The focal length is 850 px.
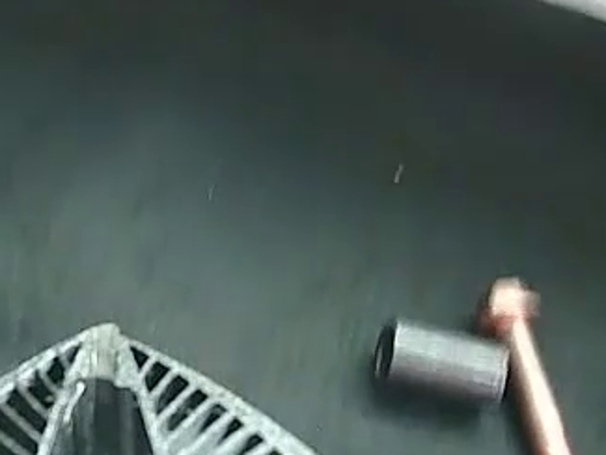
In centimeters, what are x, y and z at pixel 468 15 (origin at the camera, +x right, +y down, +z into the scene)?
(7.1, -9.2, 38.3)

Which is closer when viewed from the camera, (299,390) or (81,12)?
(299,390)

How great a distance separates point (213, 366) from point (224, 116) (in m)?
0.099

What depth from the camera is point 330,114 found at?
30.7 centimetres

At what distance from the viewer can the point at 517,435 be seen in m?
0.242

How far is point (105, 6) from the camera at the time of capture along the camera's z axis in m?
0.305

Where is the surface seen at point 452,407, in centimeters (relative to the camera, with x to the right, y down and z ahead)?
(4.0, 4.9, 24.1)

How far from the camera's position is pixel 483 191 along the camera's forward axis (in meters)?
0.307

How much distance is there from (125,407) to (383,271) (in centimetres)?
16.1

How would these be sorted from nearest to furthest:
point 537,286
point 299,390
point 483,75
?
point 299,390 → point 537,286 → point 483,75

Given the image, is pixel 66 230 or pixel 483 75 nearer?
pixel 66 230

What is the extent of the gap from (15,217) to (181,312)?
0.179ft

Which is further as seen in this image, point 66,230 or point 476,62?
point 476,62

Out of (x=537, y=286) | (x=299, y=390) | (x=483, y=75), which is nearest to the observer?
(x=299, y=390)

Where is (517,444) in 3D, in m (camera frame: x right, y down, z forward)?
(0.056, 0.058, 0.240)

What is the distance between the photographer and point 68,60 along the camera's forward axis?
280mm

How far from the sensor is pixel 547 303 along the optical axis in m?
0.280

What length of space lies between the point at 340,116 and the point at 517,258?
7.7 cm

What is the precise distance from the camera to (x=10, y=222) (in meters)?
0.229

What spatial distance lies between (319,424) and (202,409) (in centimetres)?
12.1

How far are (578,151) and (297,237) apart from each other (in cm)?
13.5

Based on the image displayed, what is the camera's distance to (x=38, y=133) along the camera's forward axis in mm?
254

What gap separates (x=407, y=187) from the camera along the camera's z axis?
0.967ft
